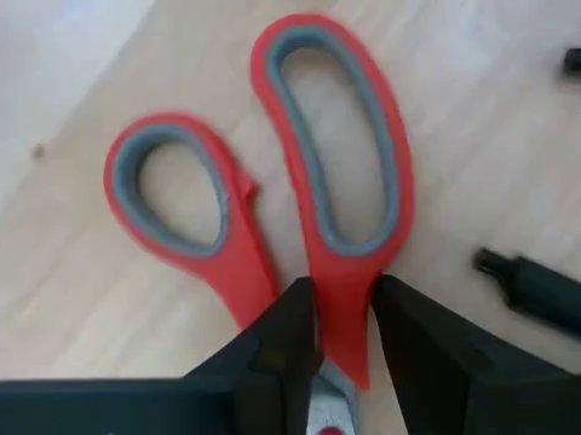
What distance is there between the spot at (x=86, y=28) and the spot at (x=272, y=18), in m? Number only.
0.058
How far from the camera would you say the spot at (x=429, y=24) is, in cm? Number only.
10.2
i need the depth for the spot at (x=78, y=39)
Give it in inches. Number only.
4.8
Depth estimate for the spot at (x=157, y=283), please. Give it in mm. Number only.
117
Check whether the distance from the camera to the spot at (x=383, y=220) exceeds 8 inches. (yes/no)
no
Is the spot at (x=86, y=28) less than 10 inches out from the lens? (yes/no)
yes
